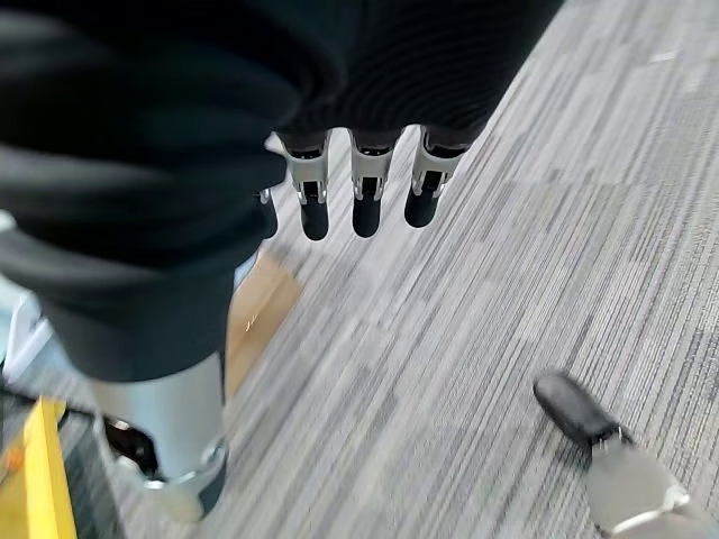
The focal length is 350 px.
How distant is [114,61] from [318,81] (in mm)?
31

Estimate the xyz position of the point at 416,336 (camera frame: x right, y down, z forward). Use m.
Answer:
(0.156, 0.105, 0.749)

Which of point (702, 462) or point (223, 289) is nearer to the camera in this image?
point (223, 289)

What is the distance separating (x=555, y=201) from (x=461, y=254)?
20.4 cm

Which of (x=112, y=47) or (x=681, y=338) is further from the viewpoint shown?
(x=681, y=338)

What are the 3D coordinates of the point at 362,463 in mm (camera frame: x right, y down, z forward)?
(39, 347, 698)

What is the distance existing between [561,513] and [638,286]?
369 mm

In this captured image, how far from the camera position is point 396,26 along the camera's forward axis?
0.06 meters

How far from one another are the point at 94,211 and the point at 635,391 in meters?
0.68

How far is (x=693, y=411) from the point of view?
0.47m

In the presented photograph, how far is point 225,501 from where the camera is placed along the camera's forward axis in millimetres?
846

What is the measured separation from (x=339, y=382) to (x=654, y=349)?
0.56 metres

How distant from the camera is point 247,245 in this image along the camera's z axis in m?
0.06

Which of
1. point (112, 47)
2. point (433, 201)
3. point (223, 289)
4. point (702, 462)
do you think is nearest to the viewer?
point (112, 47)

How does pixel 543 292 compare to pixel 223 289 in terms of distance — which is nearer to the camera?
pixel 223 289

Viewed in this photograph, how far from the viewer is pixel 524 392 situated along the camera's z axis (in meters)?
0.60

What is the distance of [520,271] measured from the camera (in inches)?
27.19

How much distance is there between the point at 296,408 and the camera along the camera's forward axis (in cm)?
84.0

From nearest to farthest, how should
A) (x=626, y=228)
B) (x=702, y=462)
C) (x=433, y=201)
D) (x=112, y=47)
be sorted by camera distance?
(x=112, y=47) < (x=433, y=201) < (x=702, y=462) < (x=626, y=228)

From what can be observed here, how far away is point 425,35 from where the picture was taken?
6.5 cm

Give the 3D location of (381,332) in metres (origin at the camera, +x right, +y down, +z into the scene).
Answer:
(0.088, 0.105, 0.799)

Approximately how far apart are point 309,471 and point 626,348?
624 millimetres

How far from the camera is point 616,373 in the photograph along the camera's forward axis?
54.1cm
